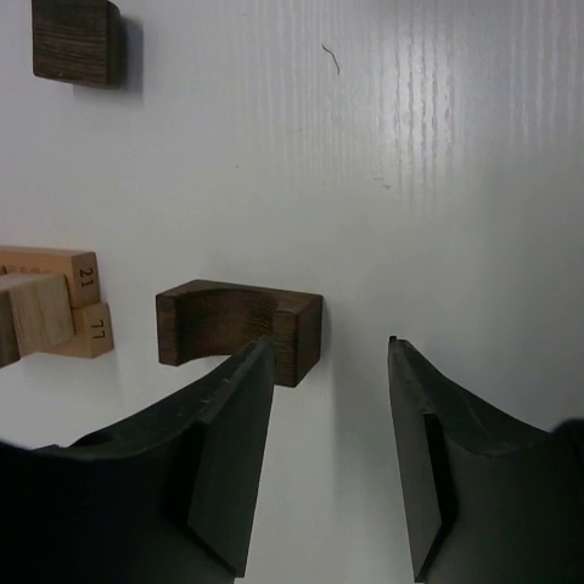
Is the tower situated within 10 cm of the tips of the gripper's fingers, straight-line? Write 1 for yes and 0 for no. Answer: 0
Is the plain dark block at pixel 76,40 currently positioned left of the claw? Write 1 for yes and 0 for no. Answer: 1
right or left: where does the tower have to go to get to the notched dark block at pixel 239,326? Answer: Right.
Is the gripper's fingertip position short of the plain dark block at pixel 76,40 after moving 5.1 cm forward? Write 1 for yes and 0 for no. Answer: 1
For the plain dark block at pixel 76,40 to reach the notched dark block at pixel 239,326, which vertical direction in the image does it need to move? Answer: Down.
